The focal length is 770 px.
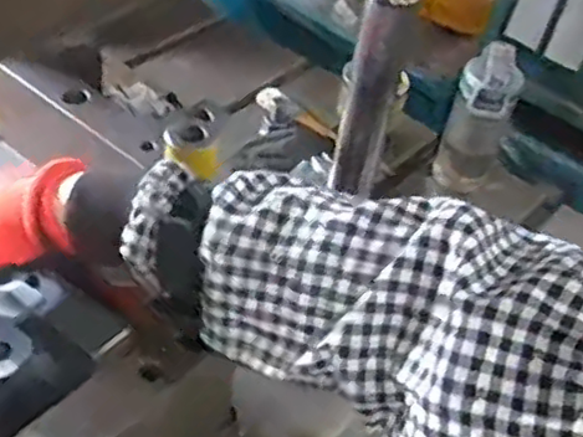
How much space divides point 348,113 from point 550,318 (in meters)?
0.235

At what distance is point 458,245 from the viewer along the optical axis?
1.067ft

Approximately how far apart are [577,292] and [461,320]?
0.146 feet

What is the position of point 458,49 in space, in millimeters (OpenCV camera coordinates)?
(440, -449, 2064)

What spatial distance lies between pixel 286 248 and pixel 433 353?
0.086 m

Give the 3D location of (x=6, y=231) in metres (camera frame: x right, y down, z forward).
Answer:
(-0.154, 0.007, 0.412)

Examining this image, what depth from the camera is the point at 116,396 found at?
438mm

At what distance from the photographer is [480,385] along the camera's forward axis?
0.964 ft

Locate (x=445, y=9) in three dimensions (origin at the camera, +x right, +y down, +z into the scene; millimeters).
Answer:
(419, -570, 2124)

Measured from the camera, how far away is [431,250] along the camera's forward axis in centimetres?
33.4

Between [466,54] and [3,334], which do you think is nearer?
[3,334]

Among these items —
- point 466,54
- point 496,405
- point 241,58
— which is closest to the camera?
point 496,405

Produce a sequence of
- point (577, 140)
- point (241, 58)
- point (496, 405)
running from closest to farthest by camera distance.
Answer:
point (496, 405), point (241, 58), point (577, 140)

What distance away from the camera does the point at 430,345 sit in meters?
0.318

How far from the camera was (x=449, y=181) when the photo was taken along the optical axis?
1000 mm

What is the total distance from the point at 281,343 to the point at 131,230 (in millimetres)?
94

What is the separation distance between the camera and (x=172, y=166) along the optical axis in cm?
40.5

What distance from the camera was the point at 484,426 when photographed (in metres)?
0.289

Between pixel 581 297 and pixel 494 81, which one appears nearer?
pixel 581 297

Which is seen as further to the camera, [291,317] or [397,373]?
[291,317]

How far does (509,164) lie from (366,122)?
1.460 metres

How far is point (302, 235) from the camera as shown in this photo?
0.362 meters
